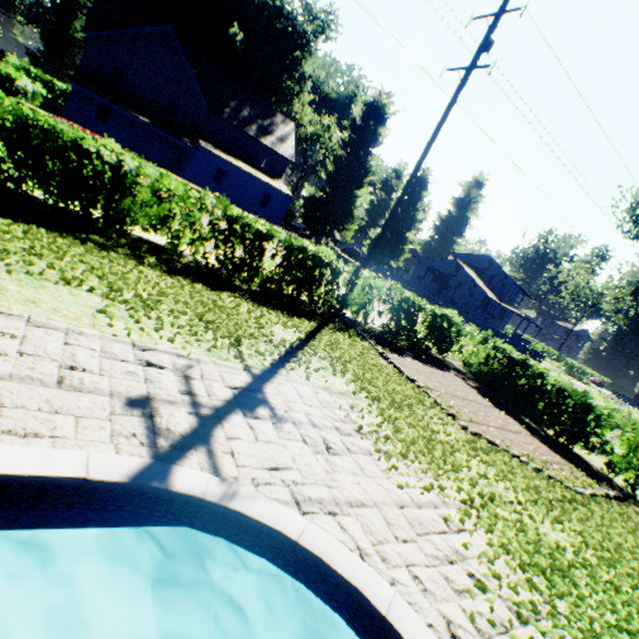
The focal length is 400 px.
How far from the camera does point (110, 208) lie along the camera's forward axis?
9208 mm

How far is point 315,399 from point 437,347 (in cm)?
1003

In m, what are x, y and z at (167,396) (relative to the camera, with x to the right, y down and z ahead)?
(-1.72, 0.89, 4.68)

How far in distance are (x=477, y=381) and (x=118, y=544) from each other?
575 inches

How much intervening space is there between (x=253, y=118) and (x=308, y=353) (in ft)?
144

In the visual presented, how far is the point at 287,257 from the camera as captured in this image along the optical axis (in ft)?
37.7

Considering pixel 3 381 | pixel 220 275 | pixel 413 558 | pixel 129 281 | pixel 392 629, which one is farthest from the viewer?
pixel 220 275

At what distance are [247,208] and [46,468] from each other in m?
41.4

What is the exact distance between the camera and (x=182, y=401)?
472 cm

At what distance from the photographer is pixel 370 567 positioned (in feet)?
11.7

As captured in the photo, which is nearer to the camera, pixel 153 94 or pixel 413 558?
pixel 413 558

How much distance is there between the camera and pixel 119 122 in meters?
39.2

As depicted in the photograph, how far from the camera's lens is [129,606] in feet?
12.4

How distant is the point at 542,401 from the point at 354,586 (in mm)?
11837

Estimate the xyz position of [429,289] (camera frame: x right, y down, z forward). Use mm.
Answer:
(15424, -4146, 55698)

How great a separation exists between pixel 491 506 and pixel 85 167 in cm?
993

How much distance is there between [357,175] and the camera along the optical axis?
126 feet

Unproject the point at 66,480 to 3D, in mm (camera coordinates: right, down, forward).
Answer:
(-1859, 1192, 3046)

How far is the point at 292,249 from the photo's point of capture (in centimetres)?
1140

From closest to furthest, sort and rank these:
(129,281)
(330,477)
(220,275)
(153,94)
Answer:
(330,477)
(129,281)
(220,275)
(153,94)

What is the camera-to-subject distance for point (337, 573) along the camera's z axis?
11.0 ft

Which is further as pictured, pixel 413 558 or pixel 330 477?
pixel 330 477

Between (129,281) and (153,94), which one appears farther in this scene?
(153,94)
